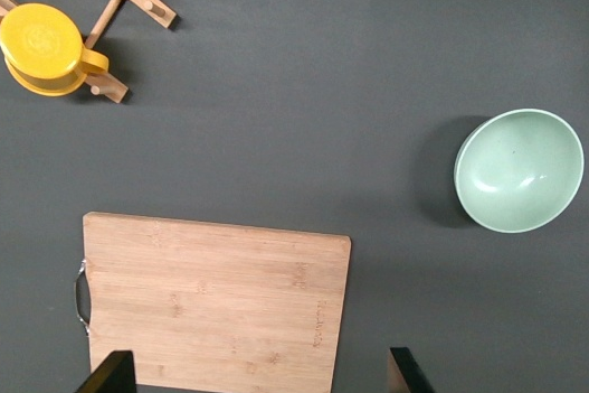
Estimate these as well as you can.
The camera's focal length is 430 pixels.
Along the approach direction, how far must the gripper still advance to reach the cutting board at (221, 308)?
About 38.3 cm
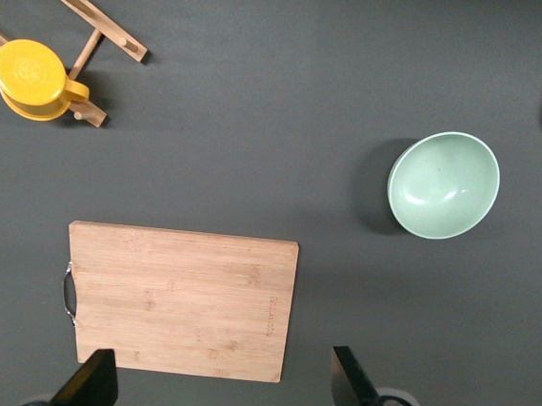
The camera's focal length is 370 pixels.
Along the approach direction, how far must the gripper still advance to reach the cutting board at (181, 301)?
About 38.3 cm
